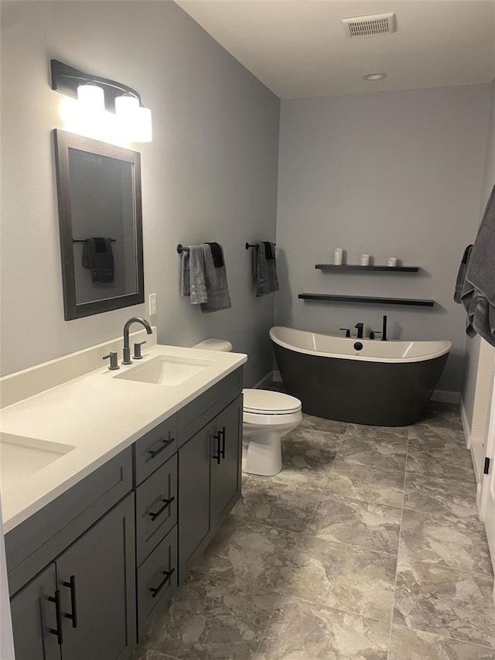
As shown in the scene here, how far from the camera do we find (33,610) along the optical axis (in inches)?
49.8

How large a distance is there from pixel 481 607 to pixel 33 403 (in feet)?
6.42

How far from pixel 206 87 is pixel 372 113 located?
1.87 meters

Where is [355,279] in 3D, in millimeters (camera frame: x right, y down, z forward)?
(991, -462, 4750)

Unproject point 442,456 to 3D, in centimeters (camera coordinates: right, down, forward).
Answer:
(133, 86, 351)

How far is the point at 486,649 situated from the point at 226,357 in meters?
1.59

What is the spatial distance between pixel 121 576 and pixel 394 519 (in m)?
1.63

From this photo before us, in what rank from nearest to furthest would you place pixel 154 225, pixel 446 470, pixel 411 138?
pixel 154 225, pixel 446 470, pixel 411 138

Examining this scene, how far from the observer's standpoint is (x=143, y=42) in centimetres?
250

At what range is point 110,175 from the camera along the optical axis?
2332 millimetres

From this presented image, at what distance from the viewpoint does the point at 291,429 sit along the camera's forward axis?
10.2 feet

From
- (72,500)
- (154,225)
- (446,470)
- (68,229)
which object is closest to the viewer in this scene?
(72,500)

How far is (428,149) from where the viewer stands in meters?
4.35

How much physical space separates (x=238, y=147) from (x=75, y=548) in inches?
123

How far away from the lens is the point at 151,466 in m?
1.79

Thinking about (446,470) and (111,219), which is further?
(446,470)

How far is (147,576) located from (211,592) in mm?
465

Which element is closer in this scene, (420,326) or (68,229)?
(68,229)

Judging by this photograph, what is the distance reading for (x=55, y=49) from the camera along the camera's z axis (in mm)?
1940

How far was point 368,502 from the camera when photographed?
291 centimetres

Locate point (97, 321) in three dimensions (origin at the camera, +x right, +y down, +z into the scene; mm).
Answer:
(-678, -38, 2330)

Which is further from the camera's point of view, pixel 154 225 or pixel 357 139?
pixel 357 139

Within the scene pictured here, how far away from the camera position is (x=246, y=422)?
118 inches
